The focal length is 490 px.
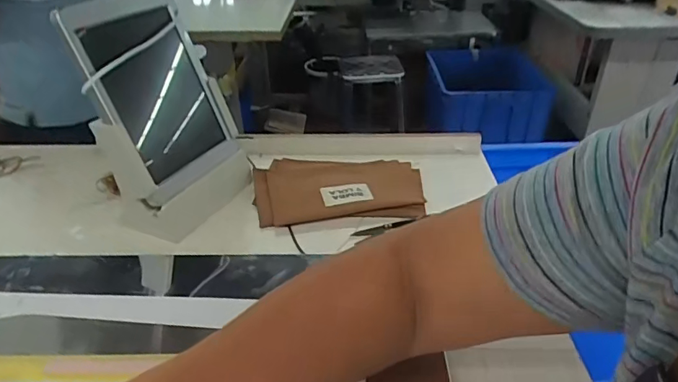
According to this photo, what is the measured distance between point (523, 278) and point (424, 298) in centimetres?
7.3

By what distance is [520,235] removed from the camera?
26.9 cm

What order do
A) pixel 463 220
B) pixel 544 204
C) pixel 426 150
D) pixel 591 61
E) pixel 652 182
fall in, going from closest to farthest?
pixel 652 182, pixel 544 204, pixel 463 220, pixel 426 150, pixel 591 61

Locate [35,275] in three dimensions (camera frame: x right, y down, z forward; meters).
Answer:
(-0.290, 0.081, 0.467)

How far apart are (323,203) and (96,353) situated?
0.919 feet

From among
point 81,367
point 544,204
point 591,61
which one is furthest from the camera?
point 591,61

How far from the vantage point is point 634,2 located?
196.4 cm

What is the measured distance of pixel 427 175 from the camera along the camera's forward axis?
68.3 cm

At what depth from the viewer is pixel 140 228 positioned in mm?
549

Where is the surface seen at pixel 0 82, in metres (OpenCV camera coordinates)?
(-0.714, -0.229, 1.030)

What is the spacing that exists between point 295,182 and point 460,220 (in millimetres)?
330

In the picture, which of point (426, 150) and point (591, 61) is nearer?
point (426, 150)

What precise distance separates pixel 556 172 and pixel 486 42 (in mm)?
2459

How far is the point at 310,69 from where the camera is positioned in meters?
2.745

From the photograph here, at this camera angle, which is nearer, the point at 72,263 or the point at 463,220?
the point at 463,220

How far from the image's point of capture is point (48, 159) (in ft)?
2.371

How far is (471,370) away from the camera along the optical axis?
0.390m

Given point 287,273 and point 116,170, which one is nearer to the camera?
point 287,273

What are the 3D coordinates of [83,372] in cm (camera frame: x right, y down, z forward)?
(-19.5, 13.8, 37.3)

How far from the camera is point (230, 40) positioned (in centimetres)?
181.1

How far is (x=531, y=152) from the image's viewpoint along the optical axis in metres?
0.811

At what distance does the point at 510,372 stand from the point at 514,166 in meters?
0.479

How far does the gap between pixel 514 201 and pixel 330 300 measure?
12.5 centimetres
